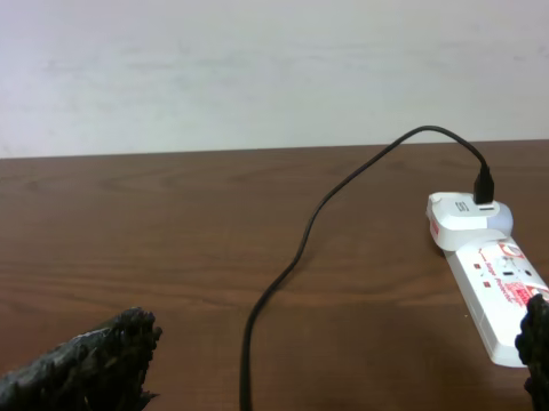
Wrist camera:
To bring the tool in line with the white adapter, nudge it right.
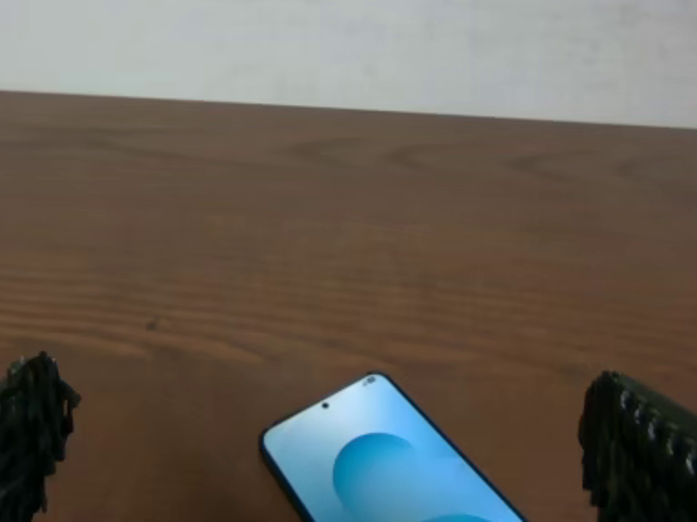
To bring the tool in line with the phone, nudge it right.
